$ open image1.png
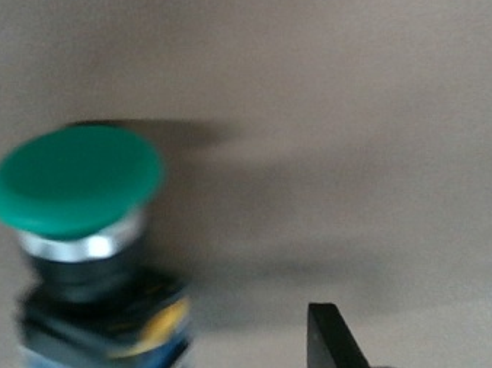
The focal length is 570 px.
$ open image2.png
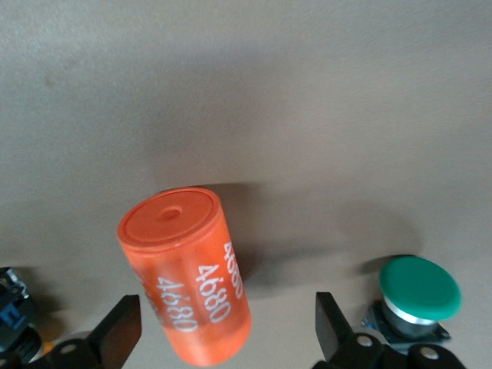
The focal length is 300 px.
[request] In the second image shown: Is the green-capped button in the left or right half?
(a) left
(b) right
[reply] (b)
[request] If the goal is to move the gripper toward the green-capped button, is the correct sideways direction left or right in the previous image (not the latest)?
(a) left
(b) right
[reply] (a)
